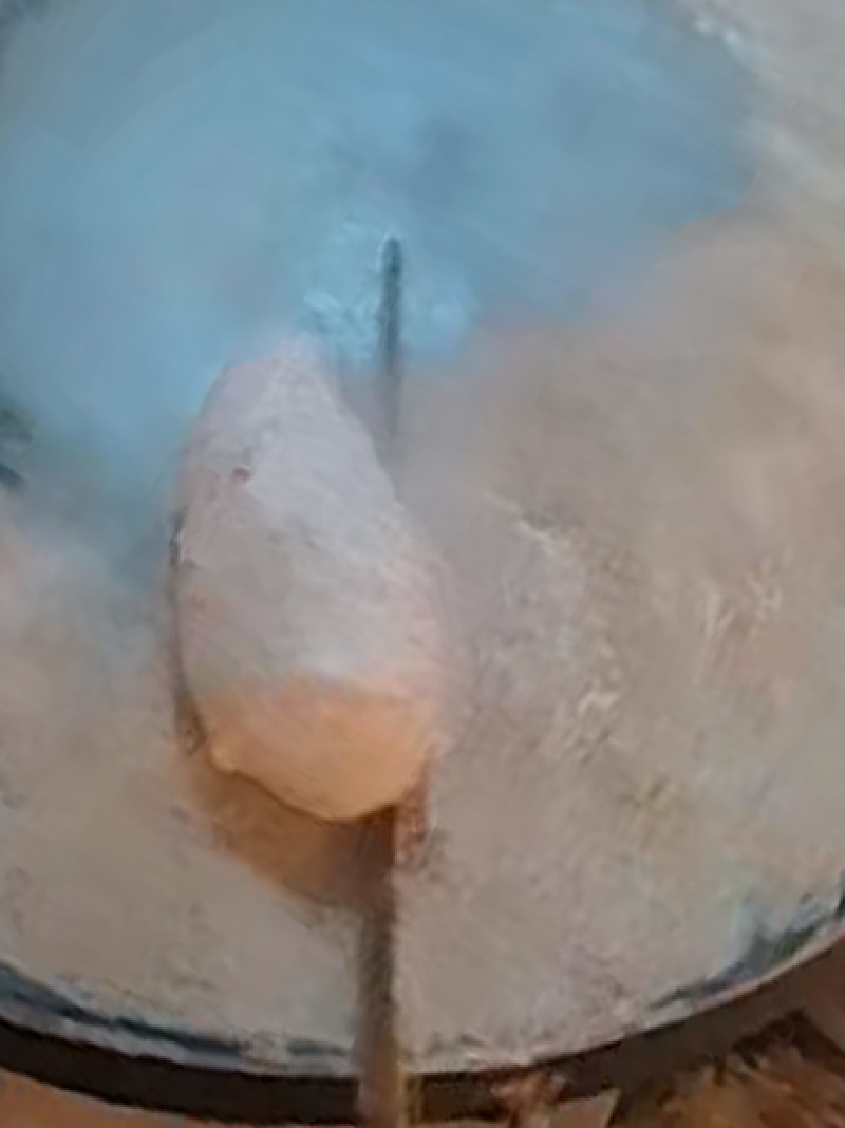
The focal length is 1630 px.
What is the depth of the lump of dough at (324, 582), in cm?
54.4
